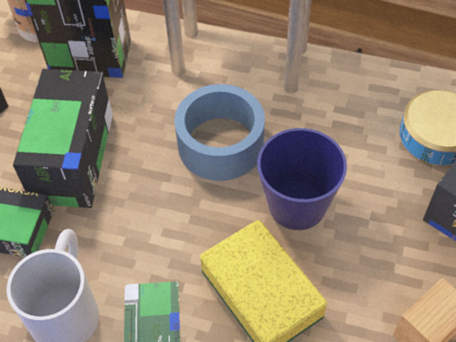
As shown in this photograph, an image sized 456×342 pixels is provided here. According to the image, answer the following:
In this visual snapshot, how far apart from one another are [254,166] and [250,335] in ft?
0.653

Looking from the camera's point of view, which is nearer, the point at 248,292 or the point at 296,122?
the point at 248,292

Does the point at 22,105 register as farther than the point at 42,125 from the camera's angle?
Yes

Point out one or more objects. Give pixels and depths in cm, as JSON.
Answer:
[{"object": "mug", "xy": [52, 292], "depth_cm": 72.1}]

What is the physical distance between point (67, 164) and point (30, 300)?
137 millimetres

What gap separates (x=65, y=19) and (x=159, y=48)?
13.9cm

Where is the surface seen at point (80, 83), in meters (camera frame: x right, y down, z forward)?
(-0.158, -0.094, 0.777)

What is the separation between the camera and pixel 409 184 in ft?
2.580

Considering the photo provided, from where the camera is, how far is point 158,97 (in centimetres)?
86.2

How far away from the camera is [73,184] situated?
74.0 centimetres

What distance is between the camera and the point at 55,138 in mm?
736

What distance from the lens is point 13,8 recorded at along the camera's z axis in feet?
2.874

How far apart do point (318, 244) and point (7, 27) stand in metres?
0.494

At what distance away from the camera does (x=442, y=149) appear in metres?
0.772

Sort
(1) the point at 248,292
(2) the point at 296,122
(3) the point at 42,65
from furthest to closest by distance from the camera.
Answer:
(3) the point at 42,65 > (2) the point at 296,122 > (1) the point at 248,292

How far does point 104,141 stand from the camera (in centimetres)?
81.5

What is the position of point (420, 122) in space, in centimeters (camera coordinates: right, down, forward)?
(21.0, -5.3, 79.0)

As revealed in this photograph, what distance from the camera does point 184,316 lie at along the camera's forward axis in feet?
2.322
